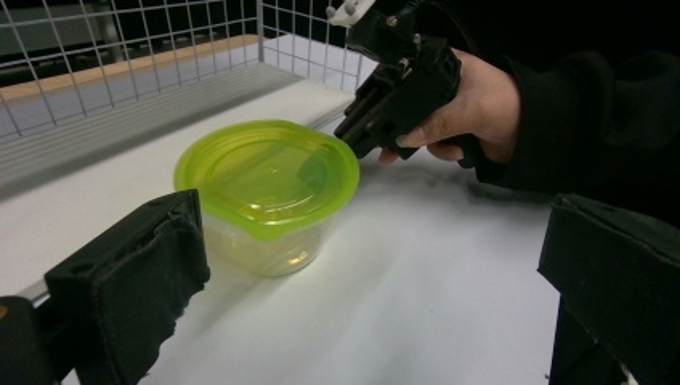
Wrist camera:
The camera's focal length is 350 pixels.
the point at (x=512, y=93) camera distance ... 10.1 inches
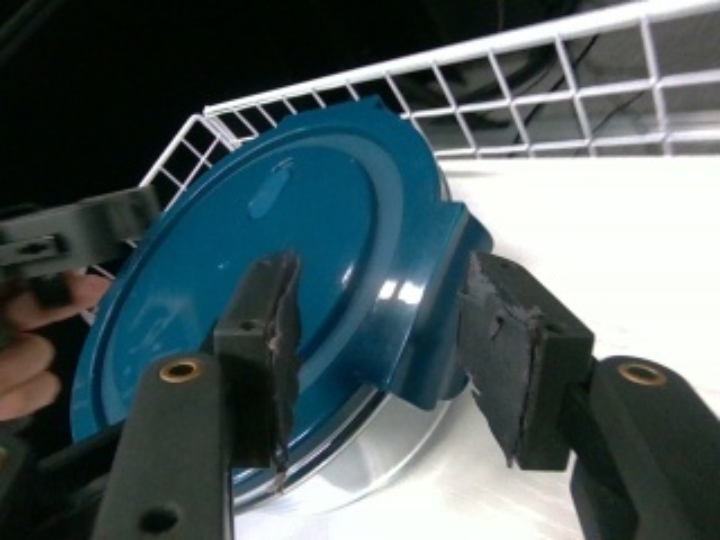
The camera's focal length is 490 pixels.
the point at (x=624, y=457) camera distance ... 2.4 inches
